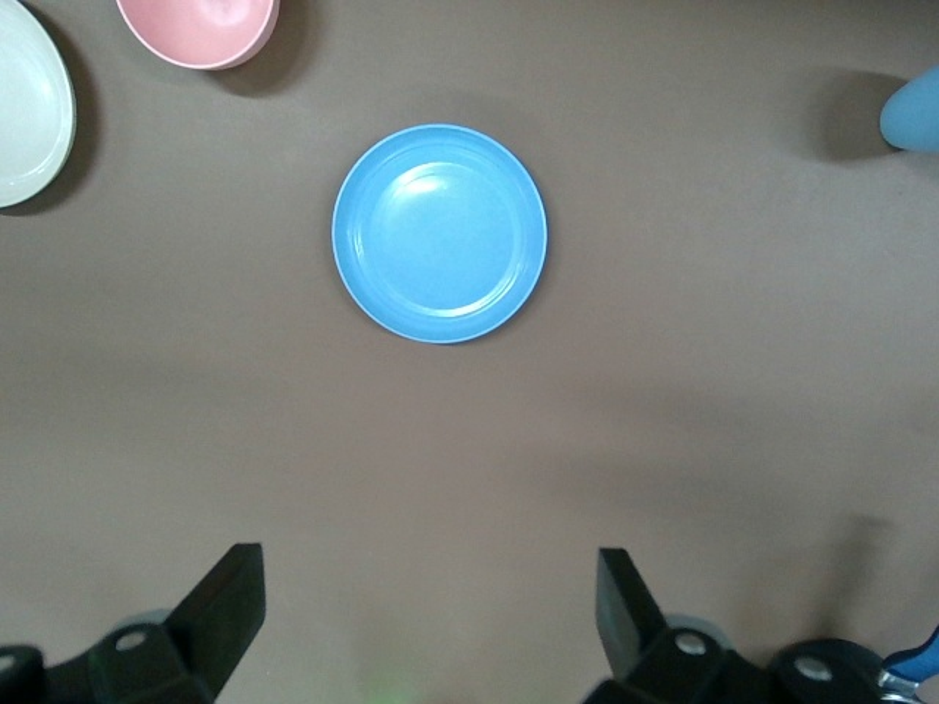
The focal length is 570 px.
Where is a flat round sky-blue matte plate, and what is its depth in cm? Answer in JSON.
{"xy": [439, 233], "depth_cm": 53.9}
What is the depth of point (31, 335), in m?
0.59
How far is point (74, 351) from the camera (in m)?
0.59
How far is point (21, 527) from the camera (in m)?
0.64
